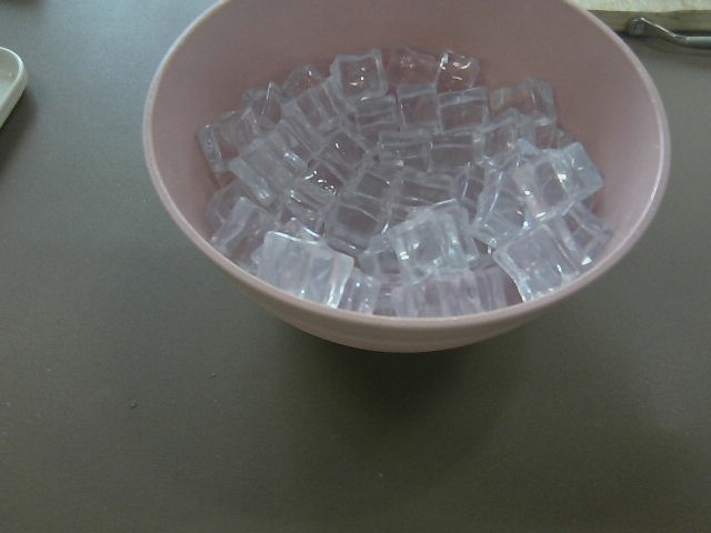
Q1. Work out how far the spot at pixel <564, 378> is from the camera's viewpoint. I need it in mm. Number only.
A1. 243

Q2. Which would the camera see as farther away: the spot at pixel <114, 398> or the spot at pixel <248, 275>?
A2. spot at pixel <114, 398>

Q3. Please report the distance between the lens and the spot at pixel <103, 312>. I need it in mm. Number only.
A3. 260

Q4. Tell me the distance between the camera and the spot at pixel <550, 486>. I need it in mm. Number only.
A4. 219

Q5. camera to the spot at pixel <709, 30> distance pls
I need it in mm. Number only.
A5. 373

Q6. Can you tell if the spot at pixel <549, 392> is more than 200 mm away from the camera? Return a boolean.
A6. True

